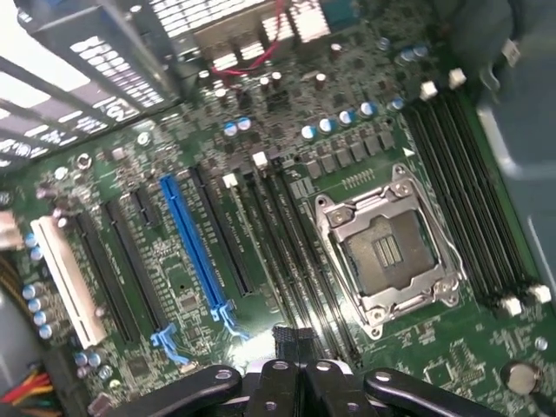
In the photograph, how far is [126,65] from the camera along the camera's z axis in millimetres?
157

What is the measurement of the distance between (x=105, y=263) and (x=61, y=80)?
0.383ft

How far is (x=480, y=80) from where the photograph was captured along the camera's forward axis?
21.4 cm

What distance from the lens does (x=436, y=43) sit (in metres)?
0.228

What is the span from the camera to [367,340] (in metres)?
0.228

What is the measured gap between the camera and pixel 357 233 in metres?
0.224

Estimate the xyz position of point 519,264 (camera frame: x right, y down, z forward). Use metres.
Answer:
(0.162, 0.035, 0.225)

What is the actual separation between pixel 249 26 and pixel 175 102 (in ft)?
0.215

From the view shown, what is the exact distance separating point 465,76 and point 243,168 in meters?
0.160

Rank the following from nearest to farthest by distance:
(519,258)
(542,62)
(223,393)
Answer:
(223,393) < (542,62) < (519,258)

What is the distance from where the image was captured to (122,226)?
217 mm

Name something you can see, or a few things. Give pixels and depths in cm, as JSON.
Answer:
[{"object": "open CPU socket", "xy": [387, 252], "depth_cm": 22.7}]

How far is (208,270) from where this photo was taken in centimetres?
21.6

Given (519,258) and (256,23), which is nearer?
(256,23)

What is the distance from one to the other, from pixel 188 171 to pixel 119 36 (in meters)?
0.097

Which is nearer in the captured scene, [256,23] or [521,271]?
[256,23]

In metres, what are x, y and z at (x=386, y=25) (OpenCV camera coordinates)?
(0.073, -0.125, 0.227)

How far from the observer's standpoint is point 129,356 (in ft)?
0.740
